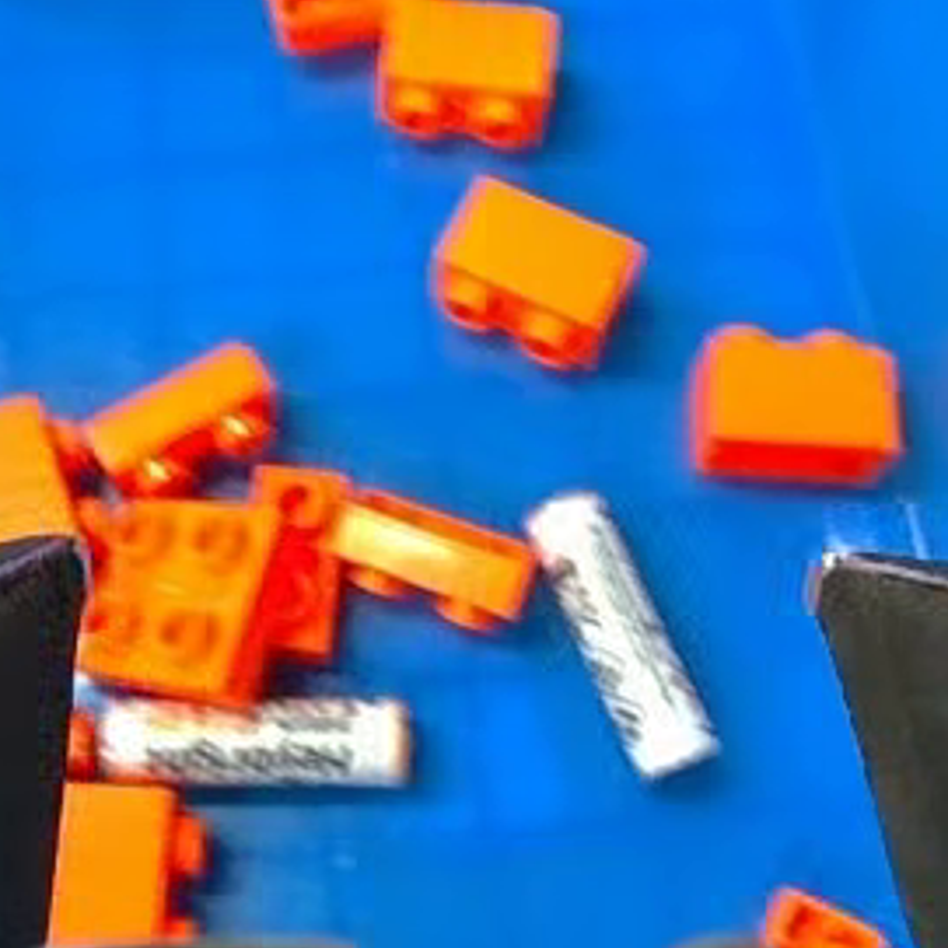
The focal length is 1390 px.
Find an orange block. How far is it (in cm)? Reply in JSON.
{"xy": [806, 411], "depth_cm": 22.9}
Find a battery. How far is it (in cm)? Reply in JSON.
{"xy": [641, 680], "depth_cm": 21.8}
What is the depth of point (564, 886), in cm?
21.8
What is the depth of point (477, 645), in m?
0.230
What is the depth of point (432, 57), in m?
0.255
